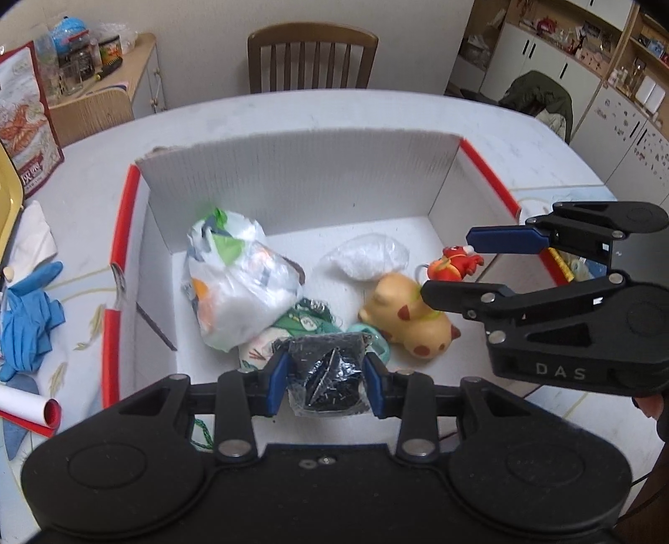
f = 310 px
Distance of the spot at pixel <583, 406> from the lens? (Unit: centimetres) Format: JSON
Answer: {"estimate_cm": 22.3}
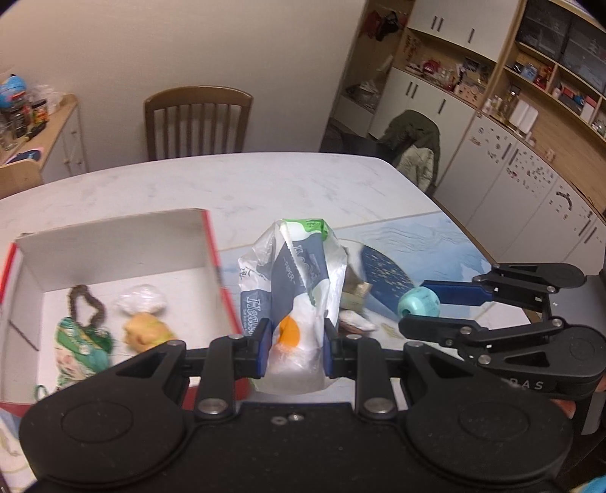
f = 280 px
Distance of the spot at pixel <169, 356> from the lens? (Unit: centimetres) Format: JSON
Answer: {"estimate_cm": 8.4}
